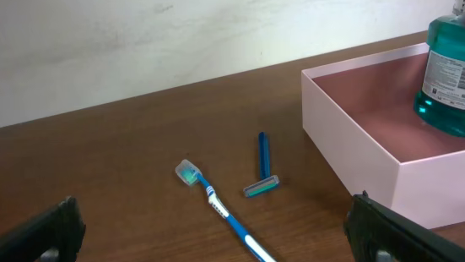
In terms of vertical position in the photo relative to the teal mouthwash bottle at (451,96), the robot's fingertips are further down.
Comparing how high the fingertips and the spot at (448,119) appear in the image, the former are lower.
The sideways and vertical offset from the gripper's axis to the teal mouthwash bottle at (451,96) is 276 mm right and 50 mm down.
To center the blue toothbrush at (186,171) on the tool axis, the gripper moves 39 mm left and 151 mm down.
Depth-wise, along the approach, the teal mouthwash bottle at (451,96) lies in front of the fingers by 226 mm.
